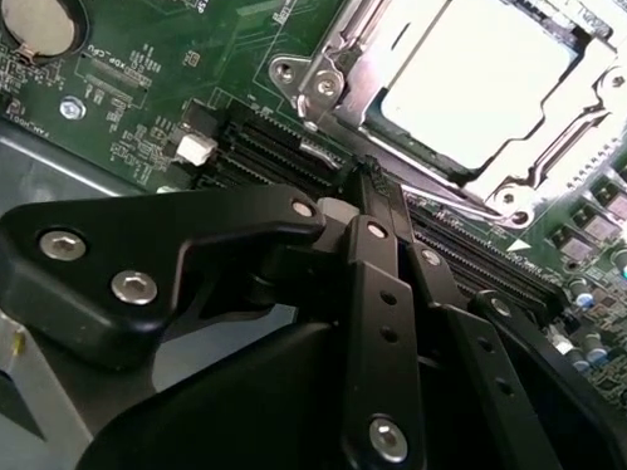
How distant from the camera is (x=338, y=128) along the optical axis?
0.157 metres

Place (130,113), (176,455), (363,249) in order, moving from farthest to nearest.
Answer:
(130,113), (363,249), (176,455)

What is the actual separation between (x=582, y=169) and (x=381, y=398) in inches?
5.10

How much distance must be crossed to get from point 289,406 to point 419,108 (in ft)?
0.335

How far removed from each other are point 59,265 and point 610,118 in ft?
0.511

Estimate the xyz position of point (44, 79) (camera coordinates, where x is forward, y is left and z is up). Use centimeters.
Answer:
(15.9, 8.5, 4.9)

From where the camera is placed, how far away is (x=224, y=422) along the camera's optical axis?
6.8cm

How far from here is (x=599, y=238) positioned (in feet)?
0.552

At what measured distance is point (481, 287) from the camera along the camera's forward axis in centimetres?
19.0

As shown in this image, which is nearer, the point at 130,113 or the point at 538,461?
the point at 538,461

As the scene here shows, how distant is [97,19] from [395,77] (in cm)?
8.9

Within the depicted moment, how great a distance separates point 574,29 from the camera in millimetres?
135

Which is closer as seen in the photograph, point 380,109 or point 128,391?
point 128,391

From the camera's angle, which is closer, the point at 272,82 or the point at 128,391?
the point at 128,391

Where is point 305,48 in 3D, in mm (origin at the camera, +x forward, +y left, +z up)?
(147, 2, 55)

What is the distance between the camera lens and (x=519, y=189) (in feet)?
0.530

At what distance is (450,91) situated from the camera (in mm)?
143

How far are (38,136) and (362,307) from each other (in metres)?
0.139

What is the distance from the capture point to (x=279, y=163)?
0.166 metres

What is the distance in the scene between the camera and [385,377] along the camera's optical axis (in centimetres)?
7.5

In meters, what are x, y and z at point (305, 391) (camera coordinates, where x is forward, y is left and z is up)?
(0.077, 0.001, -0.024)

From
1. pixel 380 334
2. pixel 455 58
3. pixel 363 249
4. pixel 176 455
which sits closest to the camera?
pixel 176 455

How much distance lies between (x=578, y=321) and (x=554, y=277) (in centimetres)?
1.9
